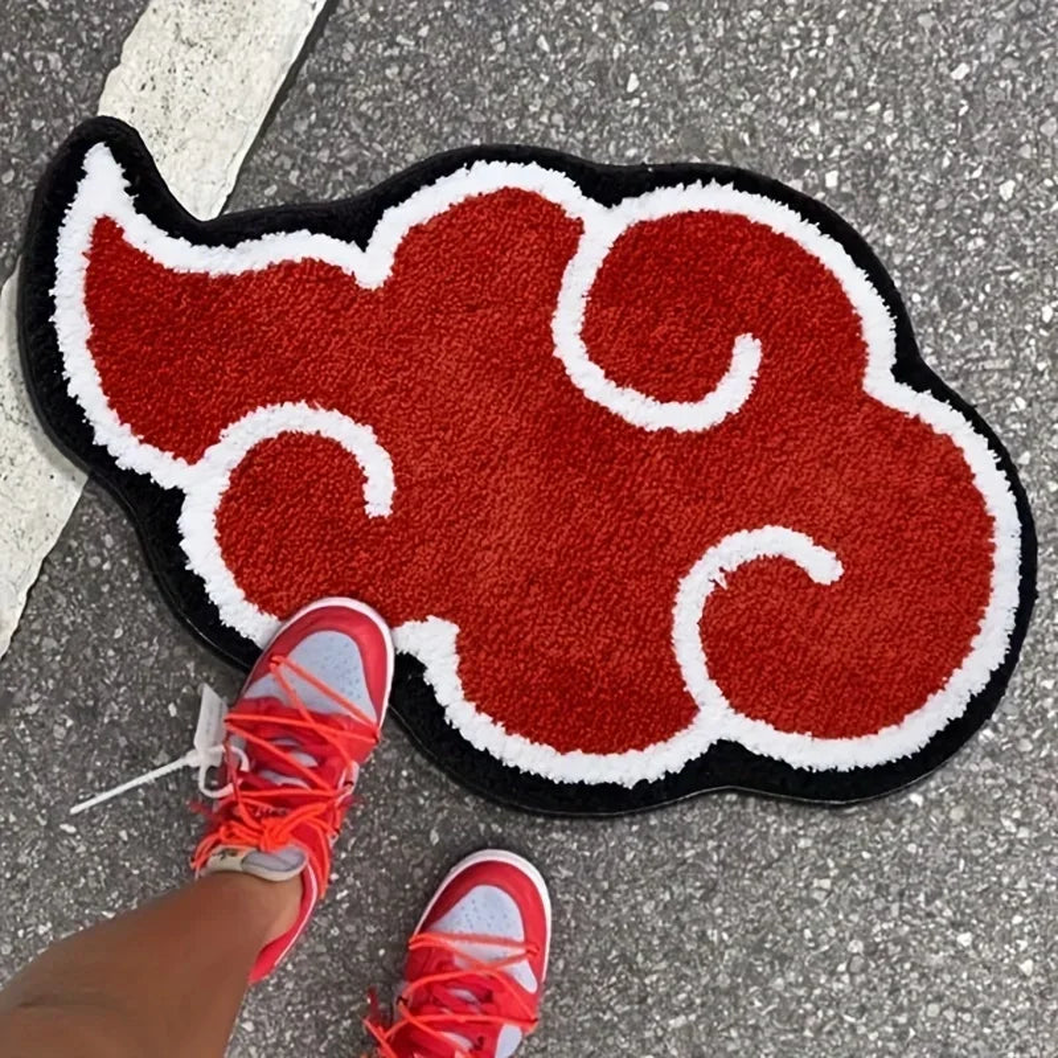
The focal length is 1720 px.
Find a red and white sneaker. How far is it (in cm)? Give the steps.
Location: (300, 753)
Endpoints: (250, 977), (345, 599)
Size in the image = sqrt((345 - 250)^2 + (977 - 599)^2) = 390 px
Real size ≈ 28.4 cm
Depth = focal length * real size / size in the image = 1720 * 28.4 / 390 = 125.3 cm
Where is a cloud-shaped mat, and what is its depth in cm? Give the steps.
Location: (552, 460)
Endpoints: (28, 278), (1020, 627)
Size in the image = sqrt((1020 - 28)^2 + (627 - 278)^2) = 1052 px
Real size ≈ 77.5 cm
Depth = focal length * real size / size in the image = 1720 * 77.5 / 1052 = 126.7 cm
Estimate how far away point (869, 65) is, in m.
1.26
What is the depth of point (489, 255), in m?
1.27
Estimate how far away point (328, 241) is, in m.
1.27
